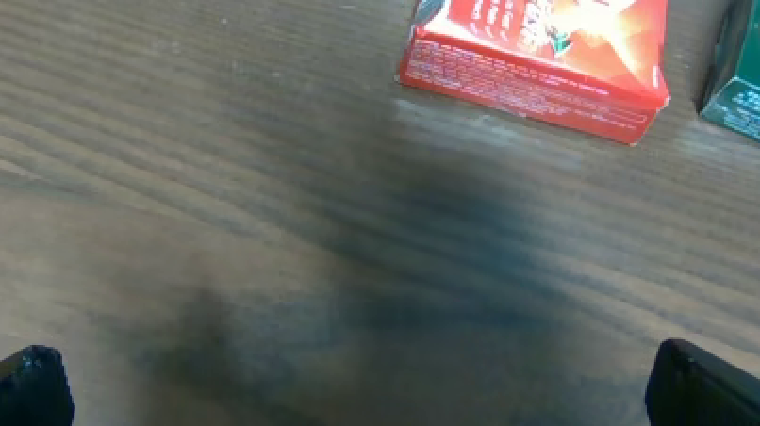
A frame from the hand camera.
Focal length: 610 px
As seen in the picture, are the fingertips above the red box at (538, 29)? No.
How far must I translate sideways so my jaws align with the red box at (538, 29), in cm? 6.4 centimetres to the right.
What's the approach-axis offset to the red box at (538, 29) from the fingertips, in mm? 127 millimetres.
